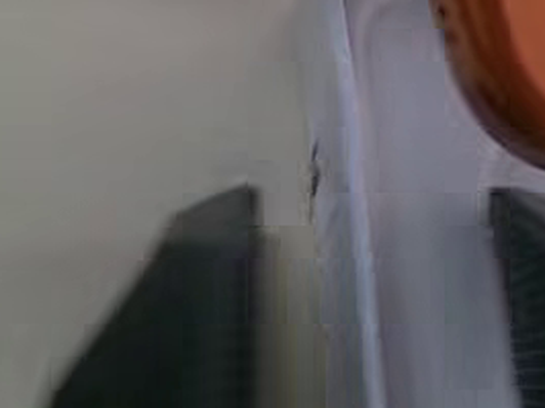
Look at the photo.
- Tell me the distance from the viewpoint to the box wall at (345, 347).
- 9 cm
- Tell me the distance from the viewpoint to pixel (357, 404).
- 9 cm
- Tell me the distance from the viewpoint to pixel (138, 183).
- 11 cm
